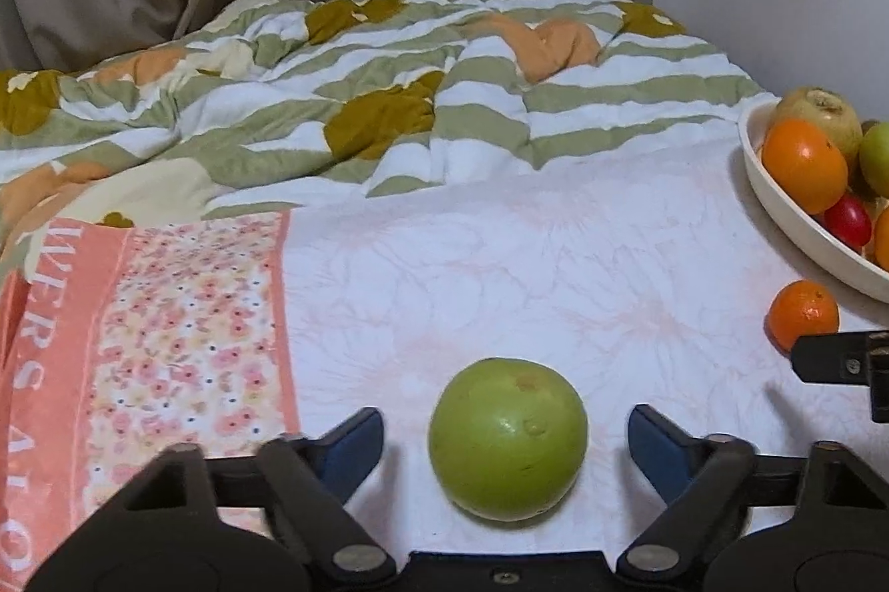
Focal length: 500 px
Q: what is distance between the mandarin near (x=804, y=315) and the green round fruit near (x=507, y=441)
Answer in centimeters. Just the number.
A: 15.1
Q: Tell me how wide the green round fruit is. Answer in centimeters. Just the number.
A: 5.0
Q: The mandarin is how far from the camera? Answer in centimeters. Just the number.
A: 19.8
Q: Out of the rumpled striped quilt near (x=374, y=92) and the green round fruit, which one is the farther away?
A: rumpled striped quilt
